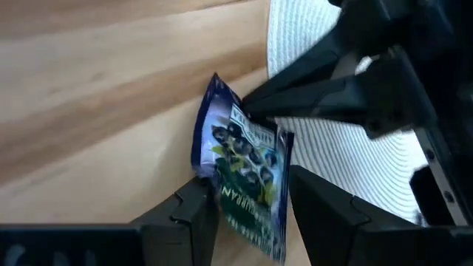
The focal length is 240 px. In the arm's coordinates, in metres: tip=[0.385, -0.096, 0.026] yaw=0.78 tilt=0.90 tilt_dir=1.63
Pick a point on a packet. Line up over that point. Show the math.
Packet: pixel (247, 177)
Spot straight below the gripper: (249, 178)
Error right in the image ≈ 0.000 m
Error up in the image ≈ 0.000 m
Image right, in the arm's axes = (cos(yaw), sin(yaw)) = (cos(0.78), sin(0.78)) = (0.711, 0.703)
Image up, in the arm's axes = (-sin(yaw), cos(yaw)) = (-0.703, 0.711)
Move = error right × image right + error up × image up = 0.000 × (0.711, 0.703) + 0.000 × (-0.703, 0.711) = (0.000, 0.000) m
Target = tip + move = (0.385, -0.096) + (0.000, 0.000) = (0.385, -0.096) m
Length of the move = √(0.000² + 0.000²) = 0.000 m
Lined up to begin with (within 0.02 m)? 0.000 < 0.02, so yes
